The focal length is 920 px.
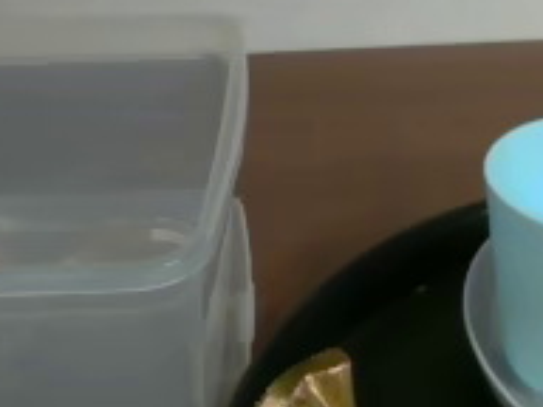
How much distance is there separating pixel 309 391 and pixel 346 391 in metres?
0.012

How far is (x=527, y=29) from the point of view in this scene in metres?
0.613

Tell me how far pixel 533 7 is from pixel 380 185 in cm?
21.5

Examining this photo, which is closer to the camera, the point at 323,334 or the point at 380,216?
the point at 323,334

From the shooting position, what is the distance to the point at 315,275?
16.16 inches

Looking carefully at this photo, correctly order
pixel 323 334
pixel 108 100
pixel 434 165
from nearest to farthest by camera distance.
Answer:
pixel 323 334 < pixel 108 100 < pixel 434 165

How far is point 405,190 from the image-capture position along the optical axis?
46.7cm

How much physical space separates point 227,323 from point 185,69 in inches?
4.42

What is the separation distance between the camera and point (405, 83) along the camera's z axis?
1.880 feet

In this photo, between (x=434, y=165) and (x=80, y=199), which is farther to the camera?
(x=434, y=165)

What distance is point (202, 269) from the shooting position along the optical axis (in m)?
0.248

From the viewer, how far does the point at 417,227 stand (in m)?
0.399

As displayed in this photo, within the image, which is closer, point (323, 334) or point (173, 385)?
point (173, 385)

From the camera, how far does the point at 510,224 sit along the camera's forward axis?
11.45 inches

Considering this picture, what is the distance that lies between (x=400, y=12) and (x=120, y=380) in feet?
1.320

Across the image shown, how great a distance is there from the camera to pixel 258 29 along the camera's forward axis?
61.1 cm

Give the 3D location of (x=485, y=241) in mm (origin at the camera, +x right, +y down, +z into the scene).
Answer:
(90, 16, 383)

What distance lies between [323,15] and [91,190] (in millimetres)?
236

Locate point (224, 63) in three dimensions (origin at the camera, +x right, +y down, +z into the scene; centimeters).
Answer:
(-1.9, -6.0, 39.2)

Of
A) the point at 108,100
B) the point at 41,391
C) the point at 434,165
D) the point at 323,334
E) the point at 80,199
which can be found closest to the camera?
the point at 41,391

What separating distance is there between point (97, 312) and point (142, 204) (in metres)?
0.192

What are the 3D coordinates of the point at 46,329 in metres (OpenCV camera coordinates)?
(-0.061, 0.034, 0.255)

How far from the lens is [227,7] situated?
0.602 meters
